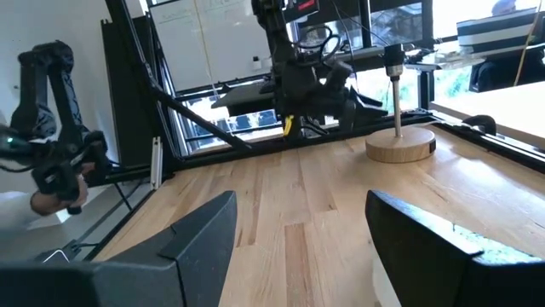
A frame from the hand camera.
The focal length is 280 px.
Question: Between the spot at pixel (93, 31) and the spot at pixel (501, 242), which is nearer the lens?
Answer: spot at pixel (501, 242)

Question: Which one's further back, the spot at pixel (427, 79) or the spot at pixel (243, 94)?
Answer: spot at pixel (427, 79)

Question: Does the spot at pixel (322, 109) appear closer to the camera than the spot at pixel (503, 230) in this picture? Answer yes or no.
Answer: No.

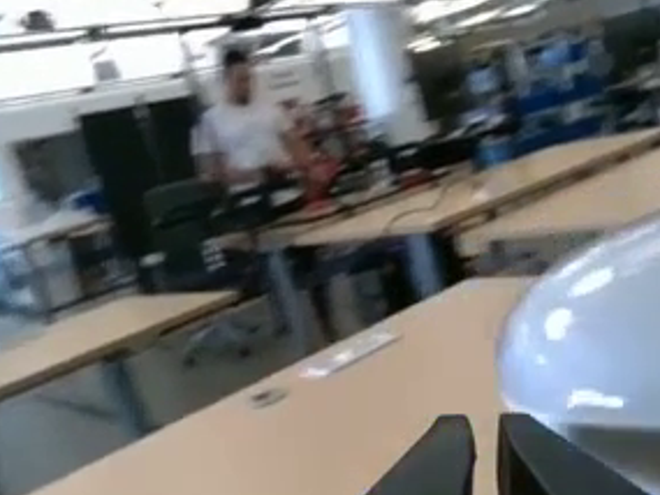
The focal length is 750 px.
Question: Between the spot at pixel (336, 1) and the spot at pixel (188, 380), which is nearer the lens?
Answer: spot at pixel (188, 380)

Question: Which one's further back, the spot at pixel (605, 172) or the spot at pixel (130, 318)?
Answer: spot at pixel (605, 172)

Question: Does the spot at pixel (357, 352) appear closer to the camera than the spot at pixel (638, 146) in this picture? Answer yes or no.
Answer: Yes.

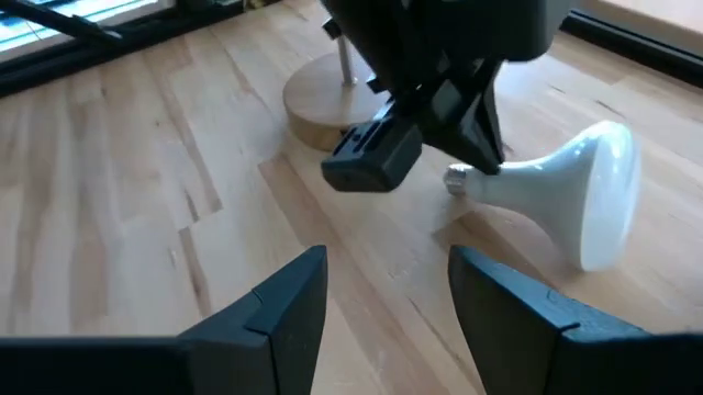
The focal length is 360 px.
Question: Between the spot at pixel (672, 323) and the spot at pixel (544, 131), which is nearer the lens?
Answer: spot at pixel (672, 323)

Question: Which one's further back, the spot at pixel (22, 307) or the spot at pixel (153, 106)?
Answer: spot at pixel (153, 106)

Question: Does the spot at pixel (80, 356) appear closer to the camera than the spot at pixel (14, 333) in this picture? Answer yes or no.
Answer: Yes.

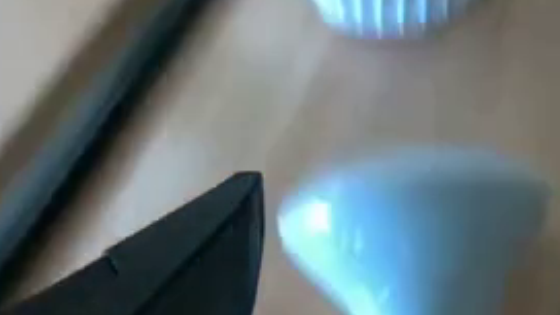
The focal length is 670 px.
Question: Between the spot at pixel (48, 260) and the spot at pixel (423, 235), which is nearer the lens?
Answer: spot at pixel (423, 235)

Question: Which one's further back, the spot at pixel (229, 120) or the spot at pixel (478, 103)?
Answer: spot at pixel (229, 120)

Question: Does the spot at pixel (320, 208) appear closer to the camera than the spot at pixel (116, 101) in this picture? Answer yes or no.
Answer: Yes.

